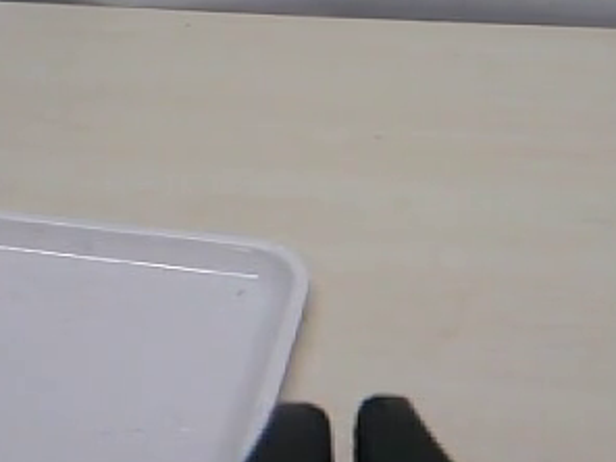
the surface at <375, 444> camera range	0.10 m
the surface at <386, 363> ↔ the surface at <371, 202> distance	0.12 m
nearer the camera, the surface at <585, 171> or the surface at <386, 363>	the surface at <386, 363>
